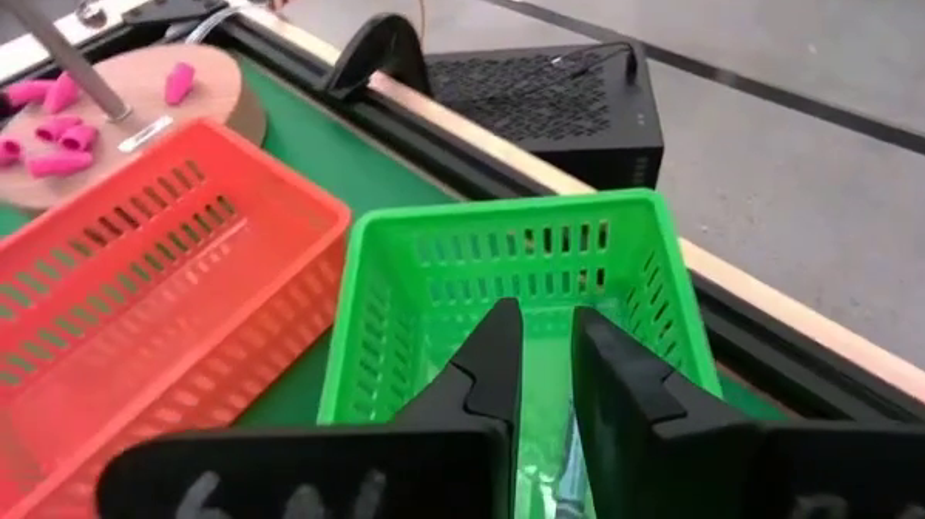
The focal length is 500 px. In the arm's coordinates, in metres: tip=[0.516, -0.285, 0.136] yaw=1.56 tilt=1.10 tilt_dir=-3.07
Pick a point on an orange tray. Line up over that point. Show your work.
Orange tray: at (170, 278)
Where the gripper would land: (569, 471)
Error right in the picture ≈ -0.184 m
Error up in the picture ≈ 0.090 m
Picture right, in the arm's axes = (cos(yaw), sin(yaw)) = (cos(1.56), sin(1.56)) = (0.011, 1.000)
Picture up, in the arm's axes = (-sin(yaw), cos(yaw)) = (-1.000, 0.011)
Move = error right × picture right + error up × picture up = -0.184 × (0.011, 1.000) + 0.090 × (-1.000, 0.011) = (-0.092, -0.183) m
Target = tip + move = (0.516, -0.285) + (-0.092, -0.183) = (0.424, -0.468) m
Distance to move = √((-0.092)² + (-0.183)²) = 0.205 m
Lined up before moving (within 0.02 m)? 0.205 ≥ 0.02, so no
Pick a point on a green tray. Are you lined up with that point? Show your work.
Green tray: at (558, 251)
Where the gripper would land: (569, 471)
Error right in the picture ≈ 0.004 m
Error up in the picture ≈ 0.069 m
Picture right, in the arm's axes = (cos(yaw), sin(yaw)) = (cos(1.56), sin(1.56)) = (0.011, 1.000)
Picture up, in the arm's axes = (-sin(yaw), cos(yaw)) = (-1.000, 0.011)
Move = error right × picture right + error up × picture up = 0.004 × (0.011, 1.000) + 0.069 × (-1.000, 0.011) = (-0.069, 0.005) m
Target = tip + move = (0.516, -0.285) + (-0.069, 0.005) = (0.447, -0.280) m
Distance to move = √((-0.069)² + 0.005²) = 0.069 m
Lined up (within 0.02 m)? 0.069 ≥ 0.02, so no
